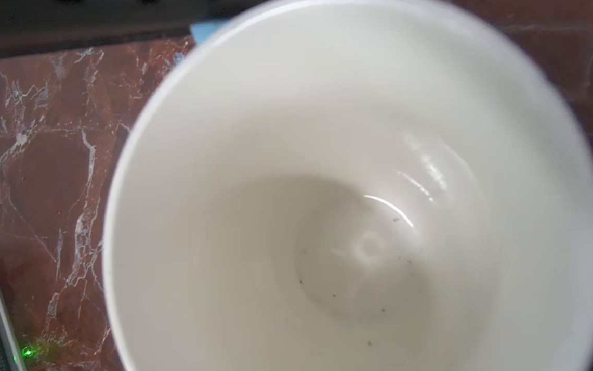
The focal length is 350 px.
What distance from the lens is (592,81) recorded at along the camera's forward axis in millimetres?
152

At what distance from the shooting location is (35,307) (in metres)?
0.207

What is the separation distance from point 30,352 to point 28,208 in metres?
0.097

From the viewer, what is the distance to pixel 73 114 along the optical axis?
0.747ft

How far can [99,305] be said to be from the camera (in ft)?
0.630

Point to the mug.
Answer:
(360, 239)

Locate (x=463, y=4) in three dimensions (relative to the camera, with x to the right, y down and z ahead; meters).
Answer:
(0.065, -0.067, 0.169)

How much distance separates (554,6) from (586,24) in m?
0.012

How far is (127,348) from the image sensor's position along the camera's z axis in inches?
2.51

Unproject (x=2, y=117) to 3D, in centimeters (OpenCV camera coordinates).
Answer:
(-23.9, -5.4, 25.3)

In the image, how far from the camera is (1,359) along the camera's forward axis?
0.202 metres

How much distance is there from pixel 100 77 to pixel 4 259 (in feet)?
0.486

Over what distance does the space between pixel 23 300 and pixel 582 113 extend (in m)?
0.314

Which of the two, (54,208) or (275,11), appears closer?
(275,11)

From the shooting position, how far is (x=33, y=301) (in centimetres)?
20.8

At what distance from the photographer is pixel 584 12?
157 millimetres
